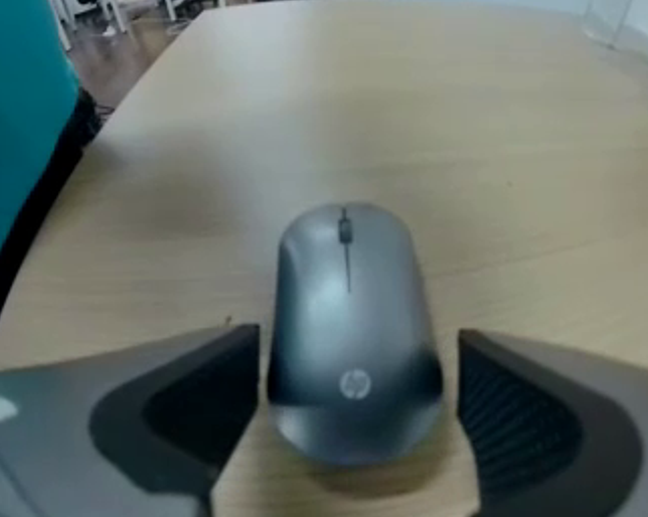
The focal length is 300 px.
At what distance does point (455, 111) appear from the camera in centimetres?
20.6

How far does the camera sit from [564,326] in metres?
0.119

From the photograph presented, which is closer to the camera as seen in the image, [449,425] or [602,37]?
[449,425]

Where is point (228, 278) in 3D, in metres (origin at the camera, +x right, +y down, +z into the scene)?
(-0.047, 0.011, 0.149)

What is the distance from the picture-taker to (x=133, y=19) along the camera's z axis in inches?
113.10

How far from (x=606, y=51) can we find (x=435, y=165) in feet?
1.477

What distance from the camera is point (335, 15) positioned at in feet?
1.127

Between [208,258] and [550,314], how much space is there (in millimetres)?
171

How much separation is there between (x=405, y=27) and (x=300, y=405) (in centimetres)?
41.9

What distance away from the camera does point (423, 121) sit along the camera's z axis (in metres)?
0.201

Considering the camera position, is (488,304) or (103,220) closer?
(488,304)

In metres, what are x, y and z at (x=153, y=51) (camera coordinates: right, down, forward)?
(-1.598, -1.770, 2.135)

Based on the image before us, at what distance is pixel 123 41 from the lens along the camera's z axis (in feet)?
8.039

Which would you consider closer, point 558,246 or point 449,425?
point 449,425

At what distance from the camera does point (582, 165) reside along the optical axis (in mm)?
167

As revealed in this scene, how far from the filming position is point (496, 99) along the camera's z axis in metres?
0.212

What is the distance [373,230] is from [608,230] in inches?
6.24
